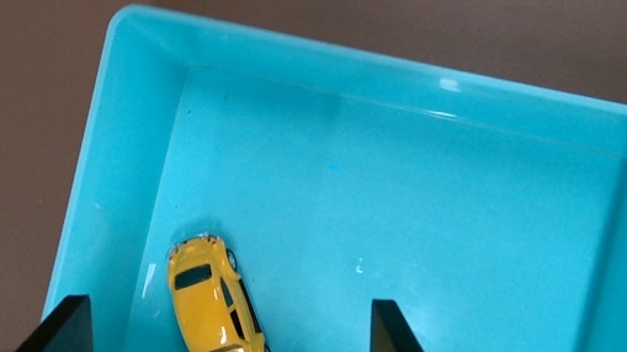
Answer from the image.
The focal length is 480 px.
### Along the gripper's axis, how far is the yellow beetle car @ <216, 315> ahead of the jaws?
12.7 cm

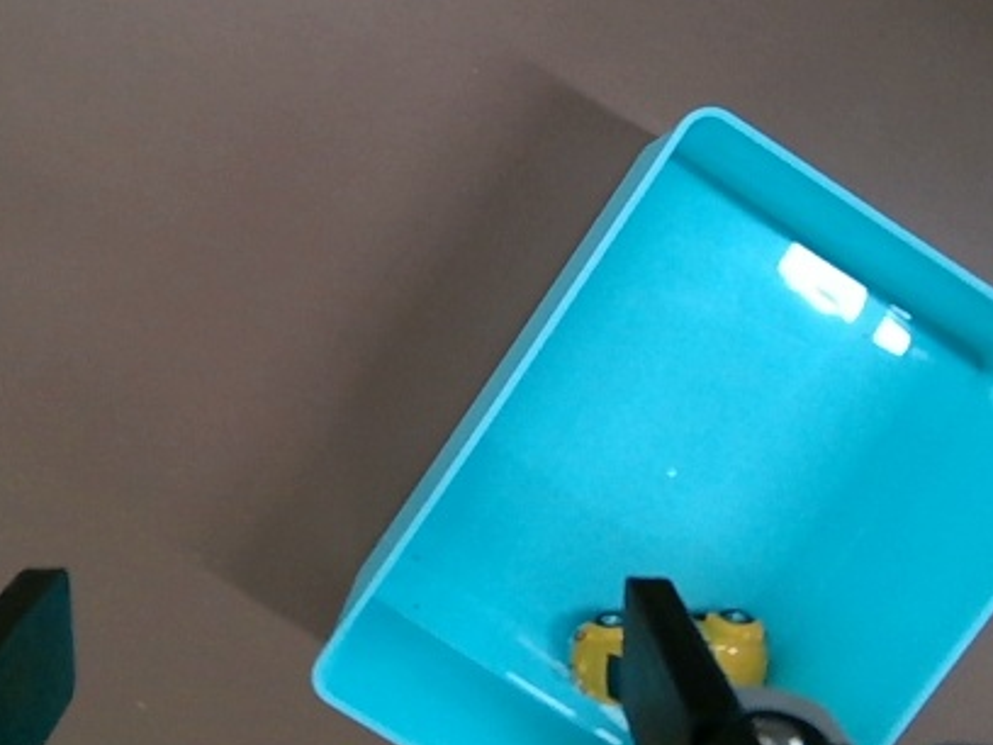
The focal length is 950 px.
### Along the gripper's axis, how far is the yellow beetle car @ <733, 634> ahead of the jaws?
31.6 cm

